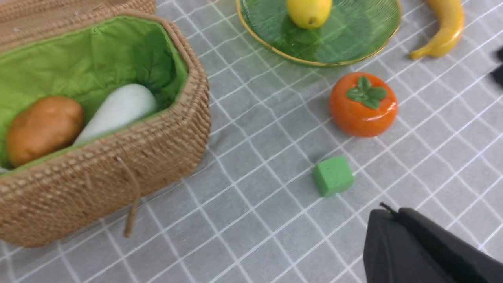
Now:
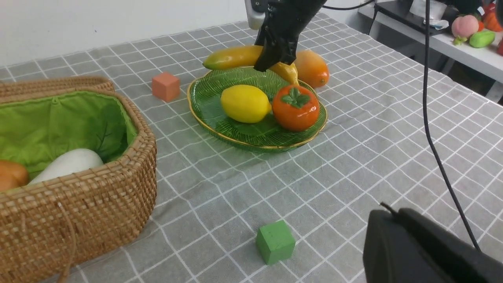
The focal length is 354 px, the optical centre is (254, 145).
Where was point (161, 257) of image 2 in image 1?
[220, 188]
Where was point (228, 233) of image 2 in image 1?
[284, 163]
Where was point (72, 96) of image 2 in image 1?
[112, 22]
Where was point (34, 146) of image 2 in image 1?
[82, 76]
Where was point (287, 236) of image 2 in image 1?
[346, 173]
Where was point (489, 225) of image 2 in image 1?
out of view
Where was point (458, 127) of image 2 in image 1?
out of view
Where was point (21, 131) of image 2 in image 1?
[66, 63]
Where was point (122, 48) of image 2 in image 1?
out of view
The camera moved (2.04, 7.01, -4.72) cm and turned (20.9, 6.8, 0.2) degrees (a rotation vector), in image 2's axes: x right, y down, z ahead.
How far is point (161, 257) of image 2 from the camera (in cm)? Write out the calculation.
In image 1: (220, 188)
Lens distortion: small
Without the rotation = (220, 188) rotated by (-20.9, -6.8, -0.2) degrees = (170, 335)
Shift in y = 335 - 257 = 78 px
Pixels from centre = 335 - 145 = 190 px
Depth = (focal length × move down - pixels from centre × move ahead) / shift = (354 × 7.01 - 190 × (-4.72)) / 78 = (2481.54 - (-896.8)) / 78 = 3378.34 / 78 = 43.3 cm
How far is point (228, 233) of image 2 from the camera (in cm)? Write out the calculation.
In image 1: (284, 163)
Lens distortion: small
Without the rotation = (284, 163) rotated by (-20.9, -6.8, -0.2) degrees = (243, 301)
Shift in y = 301 - 233 = 68 px
Pixels from centre = 301 - 145 = 156 px
Depth = (focal length × move down - pixels from centre × move ahead) / shift = (354 × 7.01 - 156 × (-4.72)) / 68 = (2481.54 - (-736.32)) / 68 = 3217.86 / 68 = 47.3 cm
